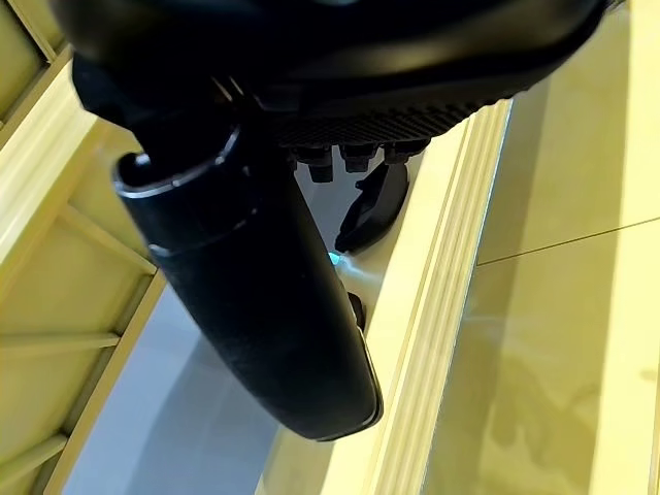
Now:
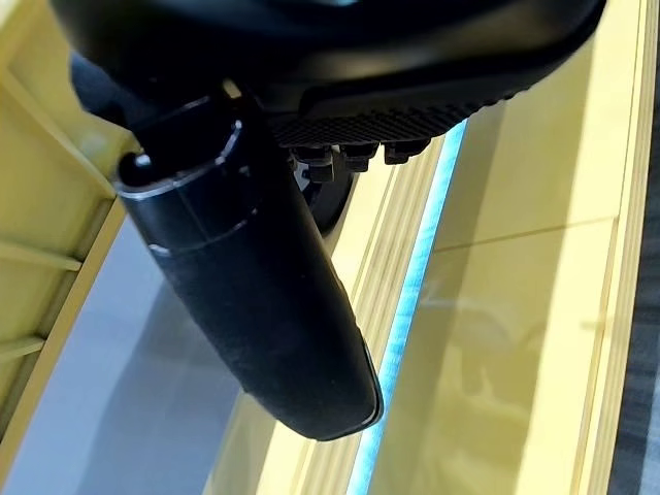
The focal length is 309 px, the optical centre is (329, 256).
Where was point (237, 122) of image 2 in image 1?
on the gripper
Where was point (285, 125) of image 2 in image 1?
on the gripper
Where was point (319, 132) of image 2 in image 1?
on the gripper
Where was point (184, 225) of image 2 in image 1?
on the gripper
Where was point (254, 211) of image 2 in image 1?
on the gripper
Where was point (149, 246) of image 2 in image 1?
on the gripper
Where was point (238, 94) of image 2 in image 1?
on the gripper
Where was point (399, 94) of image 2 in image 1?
on the gripper
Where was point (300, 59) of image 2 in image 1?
on the gripper
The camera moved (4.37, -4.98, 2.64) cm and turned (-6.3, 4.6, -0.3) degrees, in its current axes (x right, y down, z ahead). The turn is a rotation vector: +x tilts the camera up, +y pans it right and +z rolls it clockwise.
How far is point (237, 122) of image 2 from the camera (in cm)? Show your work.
Same point in image 1: it moves with the camera, so can't triangulate
Depth ≈ 4.8 cm
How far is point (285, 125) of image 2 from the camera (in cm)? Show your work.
Same point in image 1: it moves with the camera, so can't triangulate
Depth ≈ 6.3 cm
